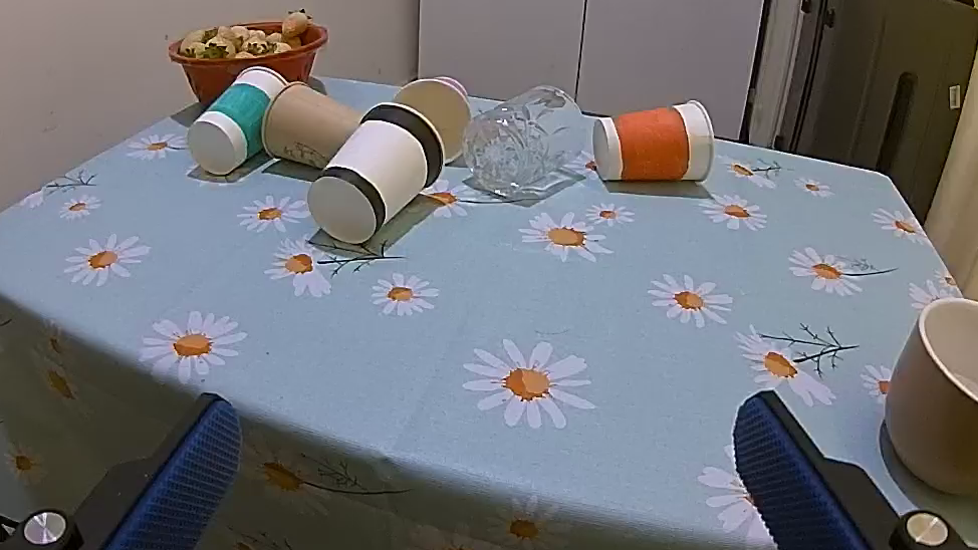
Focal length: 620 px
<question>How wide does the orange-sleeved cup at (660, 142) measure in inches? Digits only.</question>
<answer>2.4</answer>
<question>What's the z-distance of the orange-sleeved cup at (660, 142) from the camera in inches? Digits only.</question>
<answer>19.6</answer>
